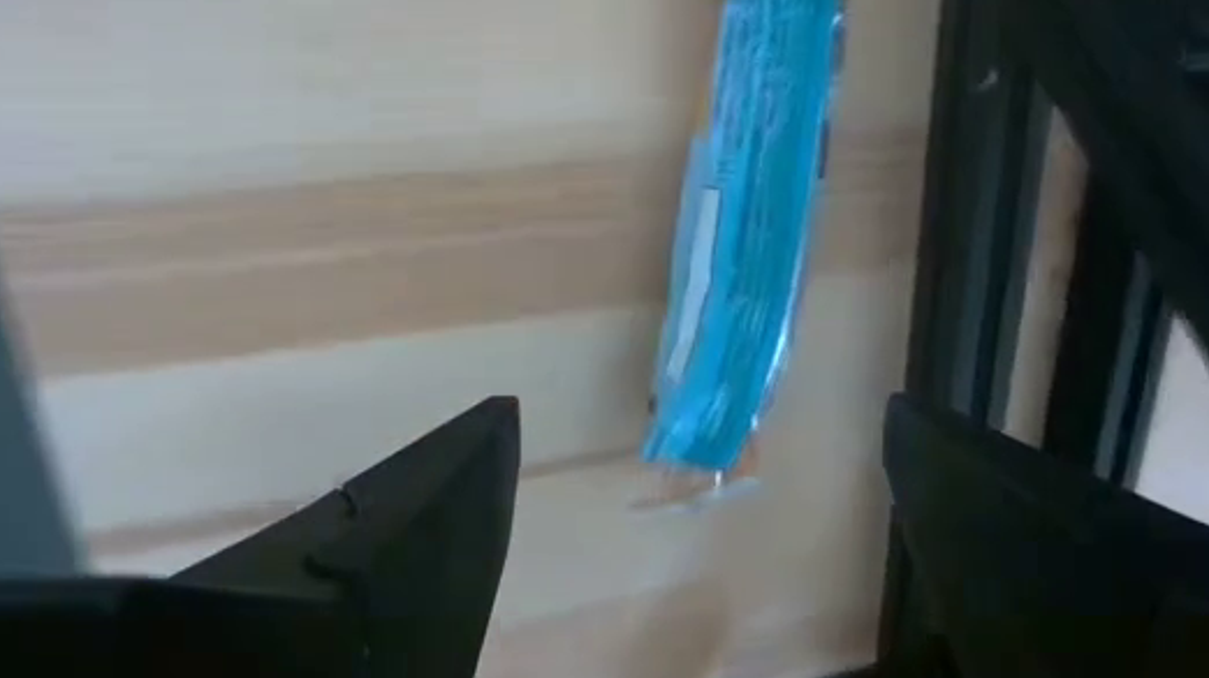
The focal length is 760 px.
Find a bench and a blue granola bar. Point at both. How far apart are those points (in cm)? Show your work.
Bench: pixel (353, 151), depth ~ 15.5 cm
Blue granola bar: pixel (751, 200), depth ~ 16.7 cm
Offset across the image ~ 8.5 cm
Depth offset = 16.7 - 15.5 = 1.2 cm
Distance = sqrt(offset across the image**2 + depth offset**2) = sqrt(8.5**2 + 1.2**2) = 8.6 cm
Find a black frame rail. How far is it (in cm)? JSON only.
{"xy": [978, 223], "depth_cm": 19.3}
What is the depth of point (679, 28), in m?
0.169
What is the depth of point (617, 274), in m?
0.184
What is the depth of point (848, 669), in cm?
26.0
